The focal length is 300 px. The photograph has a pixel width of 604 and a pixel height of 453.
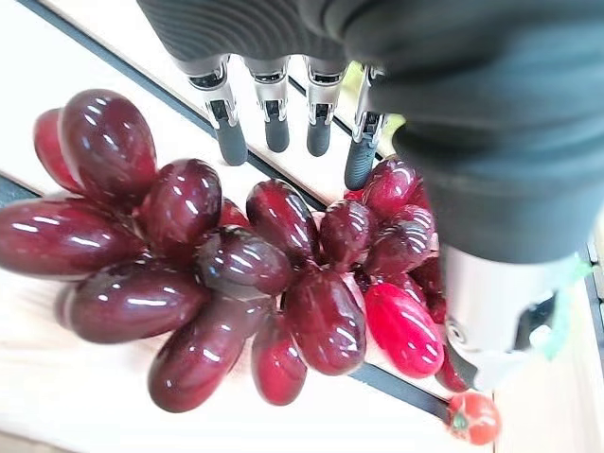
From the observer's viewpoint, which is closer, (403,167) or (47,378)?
(47,378)

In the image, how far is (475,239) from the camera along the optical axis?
0.06 meters

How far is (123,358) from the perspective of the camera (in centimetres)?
11.6

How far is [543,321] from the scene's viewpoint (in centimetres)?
7.1

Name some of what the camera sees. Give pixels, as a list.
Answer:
- red grapes [236, 274]

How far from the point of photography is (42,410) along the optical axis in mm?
102

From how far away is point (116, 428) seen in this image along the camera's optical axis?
11.0 cm

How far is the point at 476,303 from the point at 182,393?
9.1cm

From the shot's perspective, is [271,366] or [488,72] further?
[271,366]

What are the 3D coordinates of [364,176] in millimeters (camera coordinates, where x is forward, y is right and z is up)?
(166, 35, 28)

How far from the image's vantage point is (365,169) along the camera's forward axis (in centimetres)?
16.2

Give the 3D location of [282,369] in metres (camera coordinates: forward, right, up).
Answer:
(0.107, -0.007, -0.053)

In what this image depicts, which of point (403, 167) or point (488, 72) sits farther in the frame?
point (403, 167)

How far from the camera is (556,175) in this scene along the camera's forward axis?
0.161 ft

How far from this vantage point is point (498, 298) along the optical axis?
68 millimetres

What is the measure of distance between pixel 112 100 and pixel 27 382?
10.3 centimetres

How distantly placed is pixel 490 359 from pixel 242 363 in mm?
104

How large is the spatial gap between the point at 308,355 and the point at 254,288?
30mm
